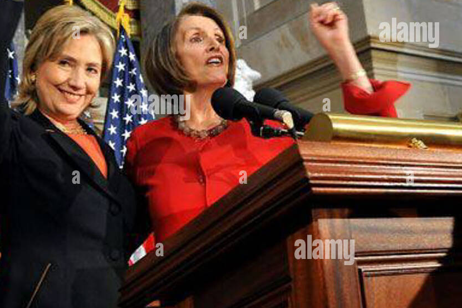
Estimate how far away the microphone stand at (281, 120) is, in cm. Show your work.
Edges: (250, 123), (299, 133)
Real size across the view ≈ 7.3 cm
Apparent size = √((299 − 250)² + (133 − 123)²) = 50 px
Focal length ≈ 730 px
Depth = focal length × real size / apparent size = 730 × 7.3 / 50 = 106.6 cm
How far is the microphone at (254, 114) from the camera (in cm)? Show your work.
Edges: (211, 97), (295, 131)
Real size across the view ≈ 14.2 cm
Apparent size = √((295 − 211)² + (131 − 97)²) = 91 px
Depth = focal length × real size / apparent size = 730 × 14.2 / 91 = 113.9 cm
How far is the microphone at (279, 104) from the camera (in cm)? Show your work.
Edges: (256, 90), (308, 124)
Real size across the view ≈ 9.8 cm
Apparent size = √((308 − 256)² + (124 − 90)²) = 62 px
Depth = focal length × real size / apparent size = 730 × 9.8 / 62 = 115.4 cm
